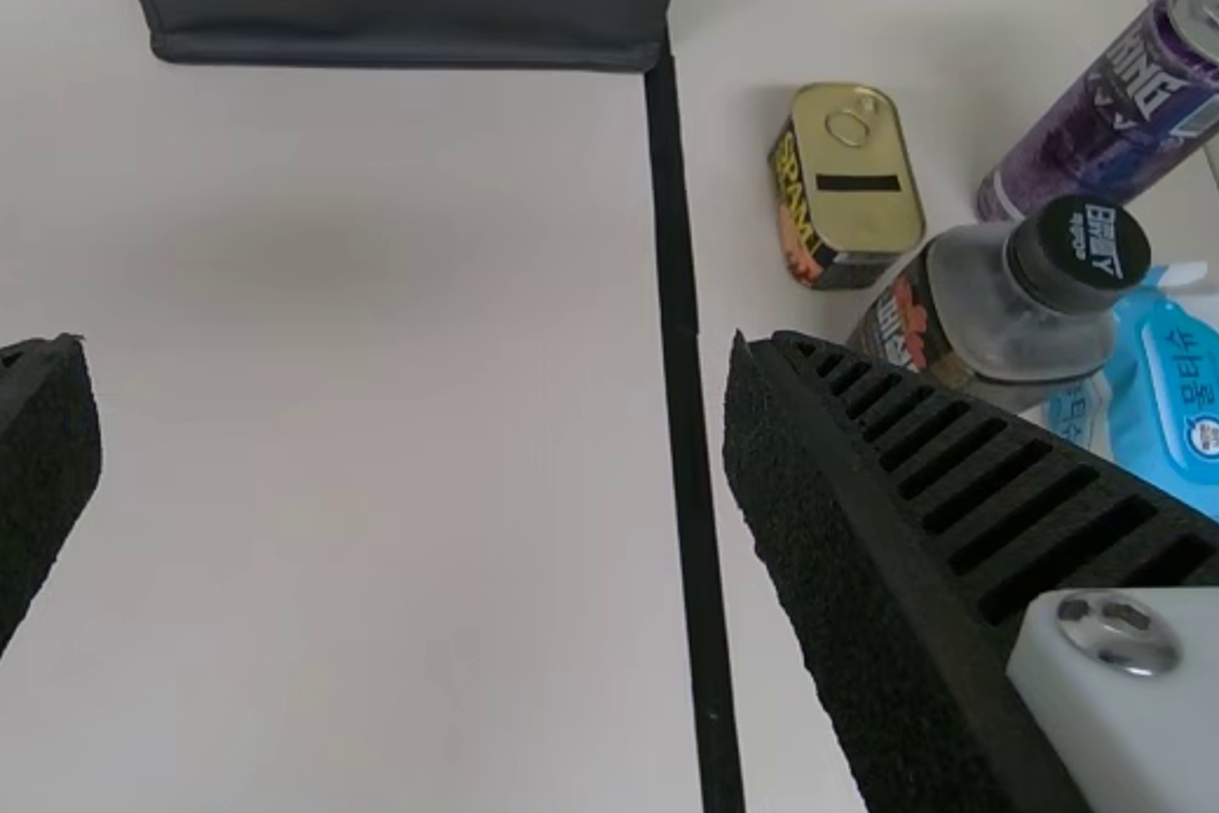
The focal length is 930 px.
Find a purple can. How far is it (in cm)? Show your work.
Pixel: (1124, 101)
Edge pixels: (1083, 75), (1179, 166)
Span in the image = sqrt((1179 - 1083)**2 + (166 - 75)**2) = 132 px
True span ~ 5.8 cm
Distance from the camera = focal length * true span / span in the image = 930 * 5.8 / 132 = 40.9 cm
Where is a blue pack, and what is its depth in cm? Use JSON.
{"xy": [1168, 406], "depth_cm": 37.3}
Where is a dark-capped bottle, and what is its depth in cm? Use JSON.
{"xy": [1018, 303], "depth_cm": 33.9}
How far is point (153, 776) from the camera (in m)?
0.386
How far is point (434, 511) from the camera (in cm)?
43.5
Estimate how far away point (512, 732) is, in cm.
39.5
